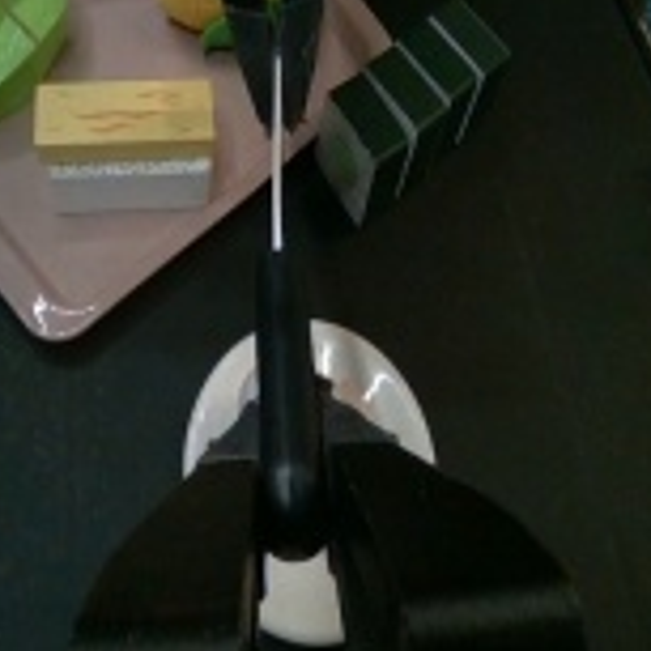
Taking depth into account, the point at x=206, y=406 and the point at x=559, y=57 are 278 millimetres apart.
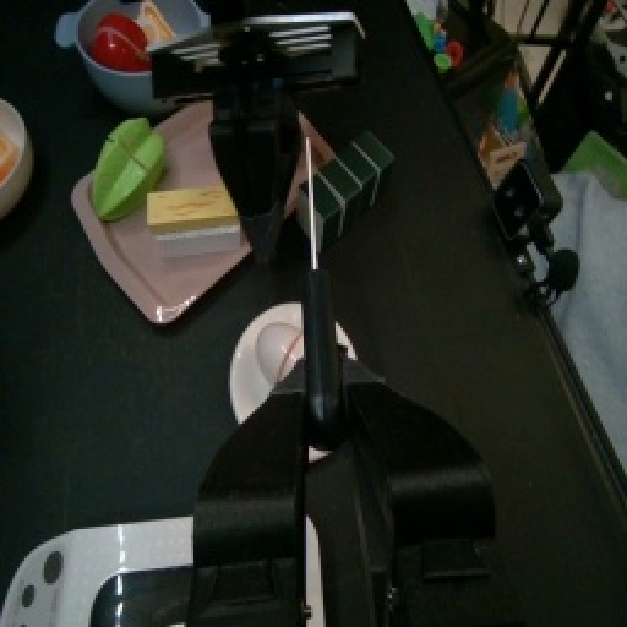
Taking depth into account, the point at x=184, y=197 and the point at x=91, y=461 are 185 millimetres apart.
